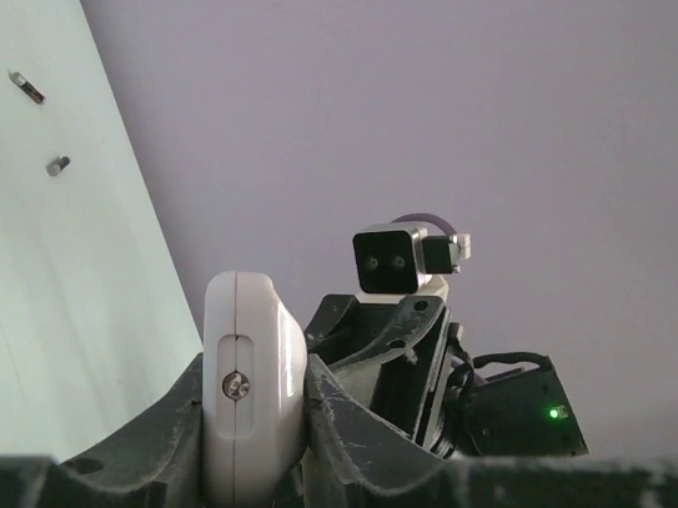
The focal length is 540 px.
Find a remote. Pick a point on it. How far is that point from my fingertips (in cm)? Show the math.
Where the fingertips would meet: pixel (261, 369), depth ≈ 14.9 cm
Remote: pixel (254, 362), depth ≈ 10.6 cm
Forward = object depth − fingertip depth = 10.6 − 14.9 = -4.3 cm
Right of the fingertips ≈ -0.1 cm
Down from the fingertips ≈ -0.7 cm
Distance = √(forward² + right² + down²) = √((-4.3)² + (-0.1)² + (-0.7)²) = 4.4 cm
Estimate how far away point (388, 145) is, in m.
0.794
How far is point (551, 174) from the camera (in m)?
0.759
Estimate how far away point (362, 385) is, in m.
0.251
